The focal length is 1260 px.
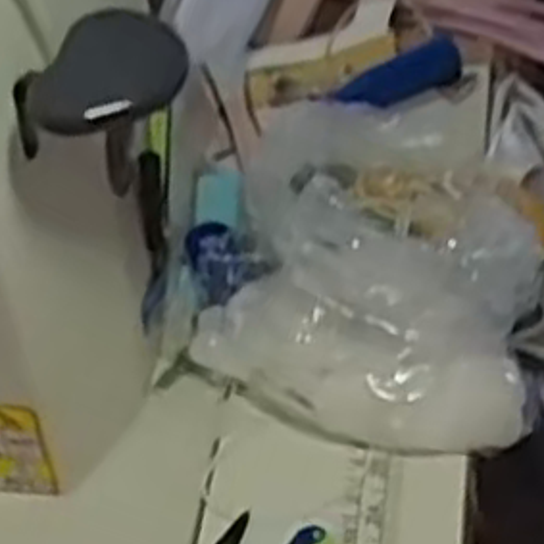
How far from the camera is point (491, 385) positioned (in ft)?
1.769

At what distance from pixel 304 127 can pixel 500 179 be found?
10.1 centimetres

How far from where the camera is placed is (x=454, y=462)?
21.01 inches

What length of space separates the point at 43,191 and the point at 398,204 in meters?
0.212

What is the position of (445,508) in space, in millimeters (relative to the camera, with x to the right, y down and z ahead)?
(73, 99, 522)

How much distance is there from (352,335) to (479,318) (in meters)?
0.054

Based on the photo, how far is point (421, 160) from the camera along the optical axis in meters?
0.611

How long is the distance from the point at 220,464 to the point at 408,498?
0.283 ft

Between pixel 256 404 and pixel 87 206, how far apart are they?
0.127 metres

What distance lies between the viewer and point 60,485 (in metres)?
0.550

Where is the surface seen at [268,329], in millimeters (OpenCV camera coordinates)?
(-2, 26, 563)

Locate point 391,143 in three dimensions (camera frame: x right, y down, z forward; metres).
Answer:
(0.057, -0.060, 0.605)

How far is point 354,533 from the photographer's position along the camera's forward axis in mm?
515

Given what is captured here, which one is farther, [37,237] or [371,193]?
[371,193]

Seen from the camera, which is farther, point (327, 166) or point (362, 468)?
point (327, 166)

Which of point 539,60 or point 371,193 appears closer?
point 371,193

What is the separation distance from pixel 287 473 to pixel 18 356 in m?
0.129

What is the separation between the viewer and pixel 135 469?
1.842 feet

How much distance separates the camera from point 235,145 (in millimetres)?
702

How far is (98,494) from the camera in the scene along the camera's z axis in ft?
1.823

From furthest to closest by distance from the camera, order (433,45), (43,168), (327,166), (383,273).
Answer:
(433,45) → (327,166) → (383,273) → (43,168)

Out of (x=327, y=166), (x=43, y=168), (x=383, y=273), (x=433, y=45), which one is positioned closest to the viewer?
(x=43, y=168)

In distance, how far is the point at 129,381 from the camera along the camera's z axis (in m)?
0.570
